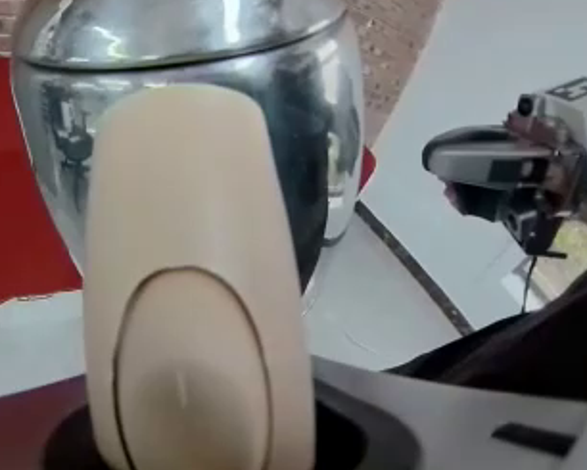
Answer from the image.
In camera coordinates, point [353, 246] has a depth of 178.9 centimeters.
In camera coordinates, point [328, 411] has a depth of 7.6 centimeters.
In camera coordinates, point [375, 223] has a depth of 199.7 centimeters.
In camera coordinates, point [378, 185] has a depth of 198.4 centimeters.
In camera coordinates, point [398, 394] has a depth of 8.0 centimeters.
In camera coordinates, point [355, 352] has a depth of 129.9 centimeters.
